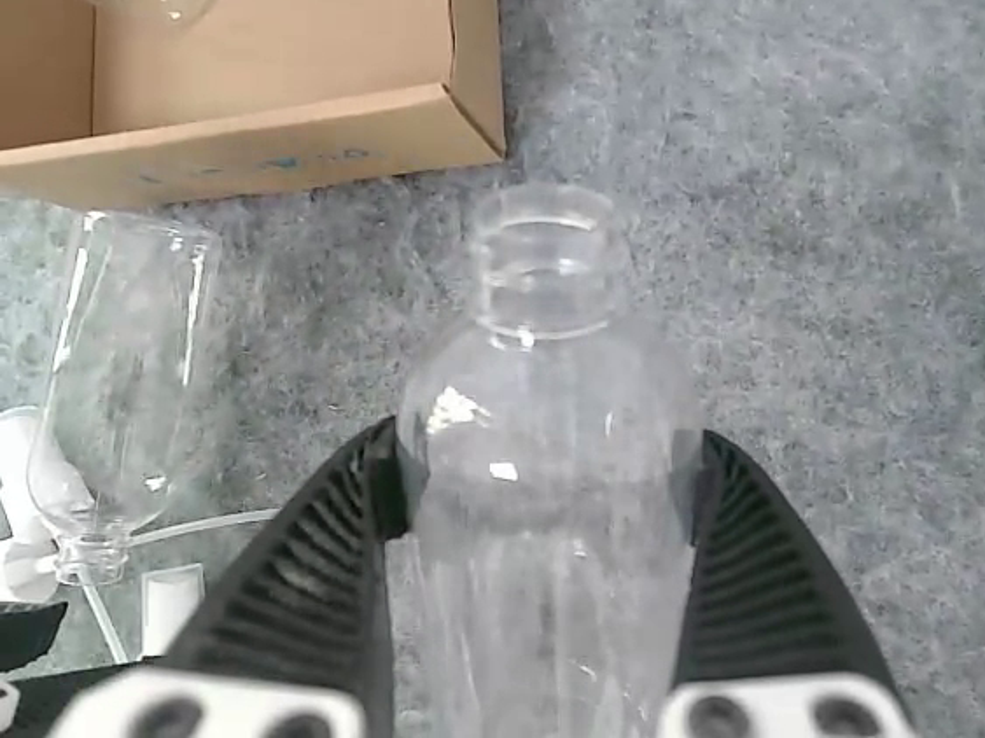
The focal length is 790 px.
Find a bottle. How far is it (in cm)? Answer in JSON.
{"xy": [130, 336], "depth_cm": 27.6}
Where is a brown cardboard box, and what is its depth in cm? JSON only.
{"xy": [340, 63], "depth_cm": 27.8}
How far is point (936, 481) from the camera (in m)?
0.221
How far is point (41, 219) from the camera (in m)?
0.292
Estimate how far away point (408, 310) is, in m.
0.258
